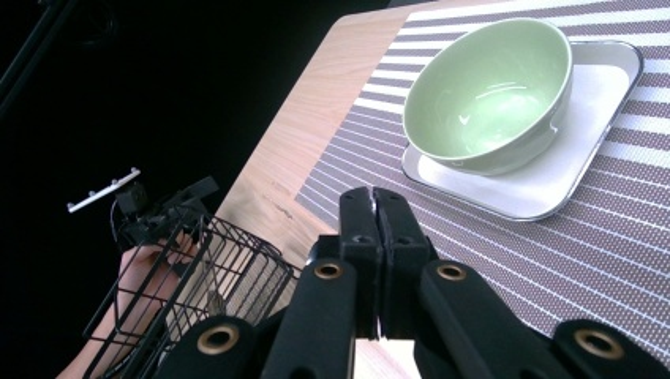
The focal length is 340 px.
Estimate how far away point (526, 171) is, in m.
0.27
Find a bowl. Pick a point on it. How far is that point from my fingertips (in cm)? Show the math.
Where the fingertips would meet: at (361, 209), depth ~ 11.2 cm
Bowl: at (487, 98), depth ~ 30.1 cm
Ahead = object depth - fingertip depth = 30.1 - 11.2 = 18.9 cm
Right of the fingertips ~ 12.5 cm
Down from the fingertips ~ -8.6 cm
Total distance = sqrt(ahead**2 + right**2 + down**2) = sqrt(18.9**2 + 12.5**2 + (-8.6)**2) = 24.2 cm
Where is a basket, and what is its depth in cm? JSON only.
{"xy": [233, 280], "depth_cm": 47.7}
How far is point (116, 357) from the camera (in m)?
0.46
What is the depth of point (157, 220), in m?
0.44
